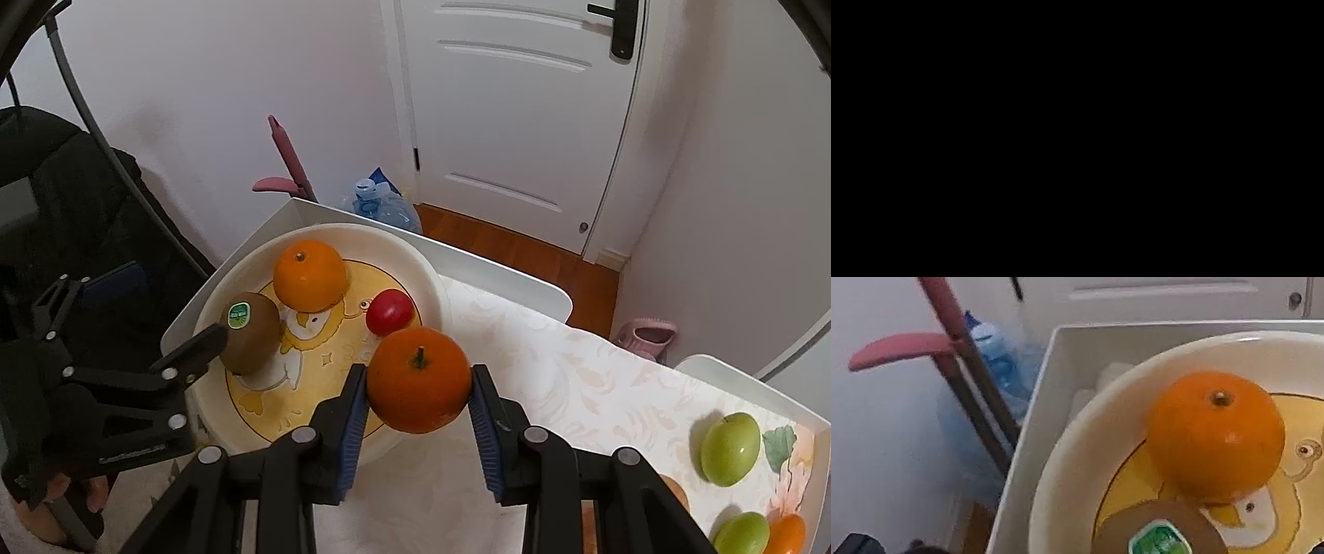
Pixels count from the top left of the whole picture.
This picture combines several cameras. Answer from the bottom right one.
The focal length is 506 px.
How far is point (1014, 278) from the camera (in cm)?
127.0
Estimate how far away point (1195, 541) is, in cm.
16.0
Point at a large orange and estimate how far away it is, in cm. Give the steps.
Pixel: (1217, 434)
Opposite edges: (1155, 465), (1277, 406)
Span in pixels = √((1277 - 1155)² + (465 - 406)²) = 136 px
Actual span ≈ 5.4 cm
Depth = focal length · actual span / span in pixels = 506 · 5.4 / 136 = 20.1 cm
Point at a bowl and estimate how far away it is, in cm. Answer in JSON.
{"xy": [1053, 487], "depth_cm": 19.1}
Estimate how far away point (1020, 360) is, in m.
0.802
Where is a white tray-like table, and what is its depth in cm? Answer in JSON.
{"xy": [1012, 519], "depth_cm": 18.7}
